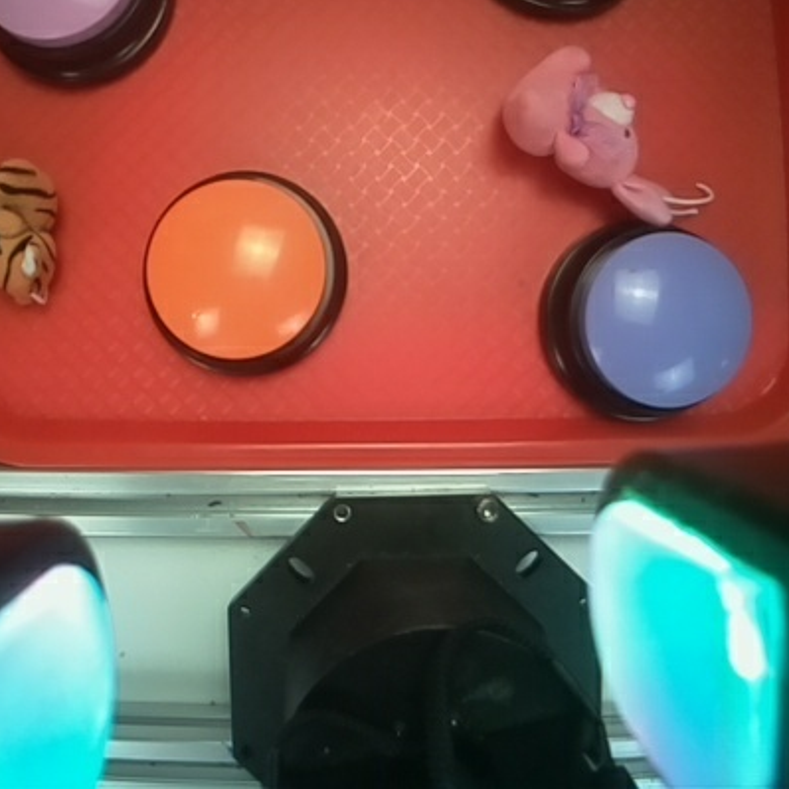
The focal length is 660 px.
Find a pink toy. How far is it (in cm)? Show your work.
Position in the image: (558, 111)
Opposite edges: (526, 74), (674, 216)
Apparent size = √((674 − 526)² + (216 − 74)²) = 205 px
Real size ≈ 8.6 cm
Depth = focal length × real size / apparent size = 660 × 8.6 / 205 = 27.7 cm
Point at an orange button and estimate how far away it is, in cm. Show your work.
Position in the image: (246, 260)
Opposite edges: (145, 271), (343, 271)
Apparent size = 343 − 145 = 198 px
Real size ≈ 7.7 cm
Depth = focal length × real size / apparent size = 660 × 7.7 / 198 = 25.7 cm
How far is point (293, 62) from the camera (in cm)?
28.5
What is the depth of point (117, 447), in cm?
26.7
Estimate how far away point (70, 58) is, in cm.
26.8
